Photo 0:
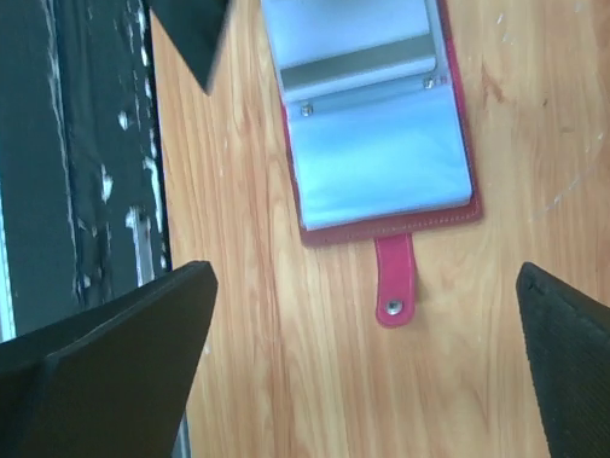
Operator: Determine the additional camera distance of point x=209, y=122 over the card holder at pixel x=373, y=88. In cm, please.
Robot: 4.8
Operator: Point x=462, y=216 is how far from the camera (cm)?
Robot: 27.4
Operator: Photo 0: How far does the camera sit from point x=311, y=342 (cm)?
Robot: 31.6
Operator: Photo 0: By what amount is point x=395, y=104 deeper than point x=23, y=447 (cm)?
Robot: 19.6
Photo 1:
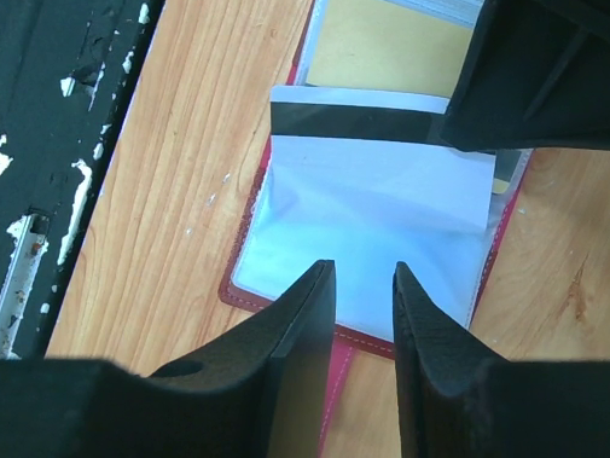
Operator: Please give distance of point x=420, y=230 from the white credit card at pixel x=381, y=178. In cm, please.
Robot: 2.7
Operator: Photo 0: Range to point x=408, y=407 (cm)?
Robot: 29.9
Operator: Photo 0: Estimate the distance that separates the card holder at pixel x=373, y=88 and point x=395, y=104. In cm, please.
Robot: 1.5
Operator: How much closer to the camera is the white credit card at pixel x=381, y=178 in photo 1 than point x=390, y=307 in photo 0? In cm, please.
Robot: 7.2
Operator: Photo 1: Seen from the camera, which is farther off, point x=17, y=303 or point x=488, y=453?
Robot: point x=17, y=303
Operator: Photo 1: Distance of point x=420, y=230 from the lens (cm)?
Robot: 20.5
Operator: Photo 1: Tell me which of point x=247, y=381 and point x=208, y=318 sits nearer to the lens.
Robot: point x=247, y=381
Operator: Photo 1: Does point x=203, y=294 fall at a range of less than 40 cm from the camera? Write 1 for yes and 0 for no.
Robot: 1
